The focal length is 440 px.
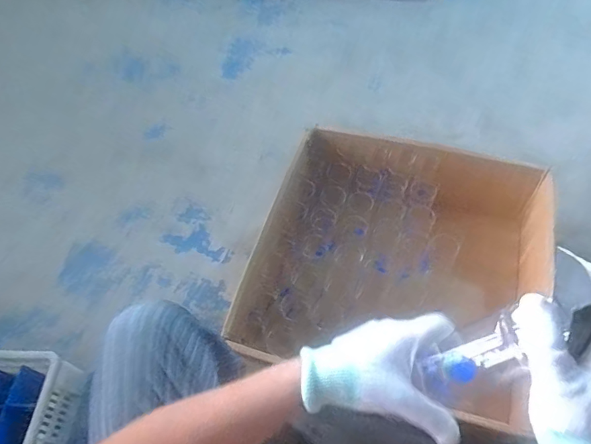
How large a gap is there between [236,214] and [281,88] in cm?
53.9

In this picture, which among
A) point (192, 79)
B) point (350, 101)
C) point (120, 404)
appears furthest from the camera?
point (192, 79)

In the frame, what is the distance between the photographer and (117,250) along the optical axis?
1136 mm

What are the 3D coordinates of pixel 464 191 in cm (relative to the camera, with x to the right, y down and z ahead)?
(39.0, -7.0, 100.2)

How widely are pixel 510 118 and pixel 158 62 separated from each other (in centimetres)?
122.0

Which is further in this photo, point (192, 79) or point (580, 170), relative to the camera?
point (192, 79)

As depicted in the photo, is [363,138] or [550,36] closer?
[363,138]

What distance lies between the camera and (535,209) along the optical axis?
932 millimetres

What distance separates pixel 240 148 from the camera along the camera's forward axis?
131.0 cm

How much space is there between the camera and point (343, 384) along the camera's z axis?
14.00 inches

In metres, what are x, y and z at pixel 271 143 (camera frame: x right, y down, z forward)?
(-0.071, -0.237, 1.325)

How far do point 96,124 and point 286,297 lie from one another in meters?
0.939

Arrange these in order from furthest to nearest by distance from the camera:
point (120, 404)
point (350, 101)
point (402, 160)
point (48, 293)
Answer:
point (350, 101), point (48, 293), point (402, 160), point (120, 404)

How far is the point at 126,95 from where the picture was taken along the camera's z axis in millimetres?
1455

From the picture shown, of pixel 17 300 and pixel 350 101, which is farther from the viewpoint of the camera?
pixel 350 101

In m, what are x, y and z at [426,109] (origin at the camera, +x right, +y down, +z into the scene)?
(0.403, -0.345, 1.333)

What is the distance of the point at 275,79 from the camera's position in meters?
1.493

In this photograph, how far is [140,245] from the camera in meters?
1.138

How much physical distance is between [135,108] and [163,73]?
0.233 m

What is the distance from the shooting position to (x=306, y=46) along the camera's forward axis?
1.608 metres

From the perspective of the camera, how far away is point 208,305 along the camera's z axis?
3.369 feet

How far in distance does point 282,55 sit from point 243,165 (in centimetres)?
55.9

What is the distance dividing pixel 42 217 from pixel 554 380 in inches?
49.34
